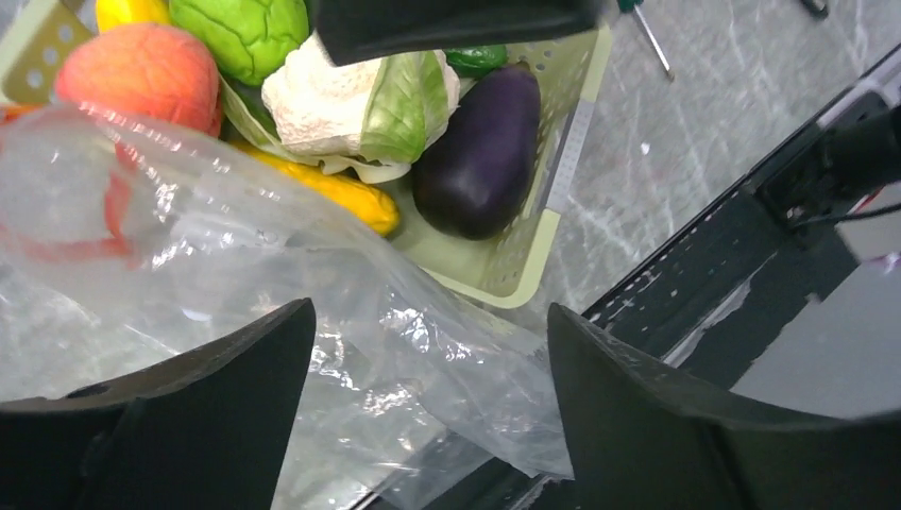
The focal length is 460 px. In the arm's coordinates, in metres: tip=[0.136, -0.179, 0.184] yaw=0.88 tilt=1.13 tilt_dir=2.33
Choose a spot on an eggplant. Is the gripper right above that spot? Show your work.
Eggplant: at (478, 149)
Spot straight below the gripper: (377, 339)
Gap right in the picture ~ 0.047 m
Gap up in the picture ~ 0.111 m
Picture right, in the arm's axes = (cos(yaw), sin(yaw)) = (cos(0.88), sin(0.88)) = (0.637, 0.771)
Picture up, in the arm's axes = (-sin(yaw), cos(yaw)) = (-0.771, 0.637)
Move = gap right * picture right + gap up * picture up = 0.047 * (0.637, 0.771) + 0.111 * (-0.771, 0.637) = (-0.056, 0.107) m
Target = tip + move = (0.136, -0.179) + (-0.056, 0.107) = (0.080, -0.072) m
Length of the move = sqrt((-0.056)**2 + 0.107**2) = 0.121 m
Lined up (within 0.02 m)? 0.121 >= 0.02, so no
